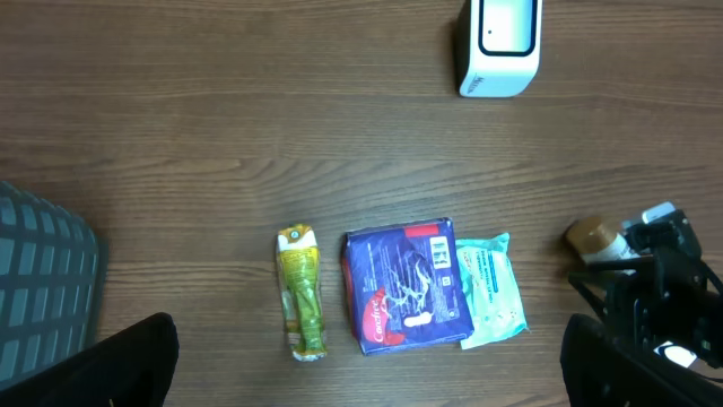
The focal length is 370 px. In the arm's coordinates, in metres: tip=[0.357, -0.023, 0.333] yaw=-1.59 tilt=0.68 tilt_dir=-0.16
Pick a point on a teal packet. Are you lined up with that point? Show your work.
Teal packet: at (490, 288)
Going straight down, the gripper lands at: (327, 296)
Offset right in the picture: about 0.183 m
Offset up in the picture: about 0.012 m
Picture right, in the arm's axes = (cos(yaw), sin(yaw)) = (cos(-1.59), sin(-1.59)) = (-0.019, -1.000)
Picture up, in the arm's axes = (-sin(yaw), cos(yaw)) = (1.000, -0.019)
Move = offset right * picture right + offset up * picture up = 0.183 * (-0.019, -1.000) + 0.012 * (1.000, -0.019) = (0.009, -0.183) m
Goal = tip + move = (0.357, -0.023) + (0.009, -0.183) = (0.366, -0.206) m
Distance to move = sqrt(0.009^2 + (-0.183)^2) = 0.183 m
Lined up (within 0.02 m)? 0.183 >= 0.02, so no
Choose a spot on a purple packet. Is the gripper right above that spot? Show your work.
Purple packet: at (404, 295)
Going straight down, the gripper lands at: (327, 296)
Offset right in the picture: about 0.077 m
Offset up in the picture: about 0.003 m
Picture right, in the arm's axes = (cos(yaw), sin(yaw)) = (cos(-1.59), sin(-1.59)) = (-0.019, -1.000)
Picture up, in the arm's axes = (-sin(yaw), cos(yaw)) = (1.000, -0.019)
Move = offset right * picture right + offset up * picture up = 0.077 * (-0.019, -1.000) + 0.003 * (1.000, -0.019) = (0.002, -0.077) m
Goal = tip + move = (0.357, -0.023) + (0.002, -0.077) = (0.359, -0.100) m
Distance to move = sqrt(0.002^2 + (-0.077)^2) = 0.077 m
Lined up (within 0.02 m)? 0.077 >= 0.02, so no
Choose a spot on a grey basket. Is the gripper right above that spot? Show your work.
Grey basket: at (53, 259)
Going straight down, the gripper lands at: (327, 296)
Offset right in the picture: about -0.240 m
Offset up in the picture: about 0.030 m
Picture right, in the arm's axes = (cos(yaw), sin(yaw)) = (cos(-1.59), sin(-1.59)) = (-0.019, -1.000)
Picture up, in the arm's axes = (-sin(yaw), cos(yaw)) = (1.000, -0.019)
Move = offset right * picture right + offset up * picture up = -0.240 * (-0.019, -1.000) + 0.030 * (1.000, -0.019) = (0.035, 0.239) m
Goal = tip + move = (0.357, -0.023) + (0.035, 0.239) = (0.392, 0.216) m
Distance to move = sqrt(0.035^2 + 0.239^2) = 0.242 m
Lined up (within 0.02 m)? 0.242 >= 0.02, so no
